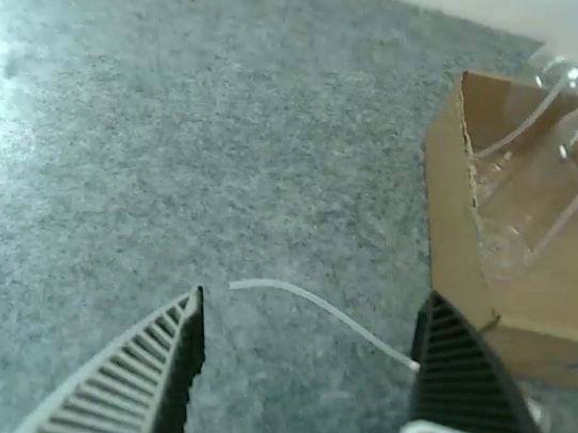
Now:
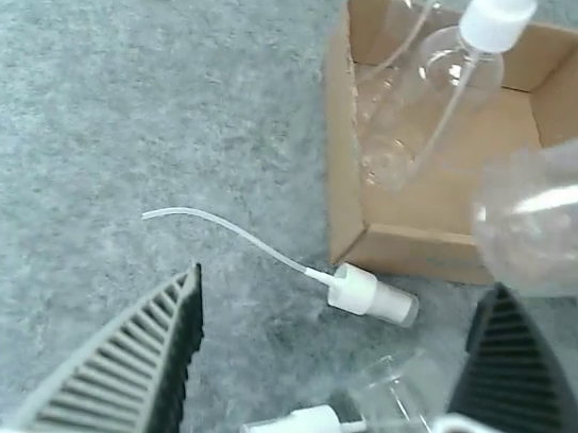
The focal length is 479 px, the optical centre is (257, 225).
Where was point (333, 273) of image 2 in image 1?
hidden
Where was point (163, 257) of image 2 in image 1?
[244, 333]
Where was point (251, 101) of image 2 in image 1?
[347, 176]
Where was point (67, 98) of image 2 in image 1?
[161, 161]
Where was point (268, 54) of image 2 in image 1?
[365, 131]
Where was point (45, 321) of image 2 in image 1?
hidden
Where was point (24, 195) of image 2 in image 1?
[107, 254]
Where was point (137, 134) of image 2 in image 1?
[227, 201]
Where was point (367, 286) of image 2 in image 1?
hidden
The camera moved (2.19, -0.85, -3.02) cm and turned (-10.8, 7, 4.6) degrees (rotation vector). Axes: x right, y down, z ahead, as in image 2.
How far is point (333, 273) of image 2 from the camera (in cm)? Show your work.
Match in image 1: hidden, so can't triangulate
Estimated depth ≈ 31.0 cm
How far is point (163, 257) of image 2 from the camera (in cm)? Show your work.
Match in image 1: (244, 333)
Lens distortion: small
With the camera's turn undone = (244, 333) rotated by (10.8, -7, -4.6) degrees = (191, 245)
Shift in x = 191 − 163 = 28 px
Pixels from centre = 191 − 257 = -66 px
Depth = (focal length × move right − pixels from centre × move ahead) / shift = (479 × 2.19 − (-66) × (-3.02)) / 28 = (1049.01 − 199.32) / 28 = 849.69 / 28 = 30.3 cm
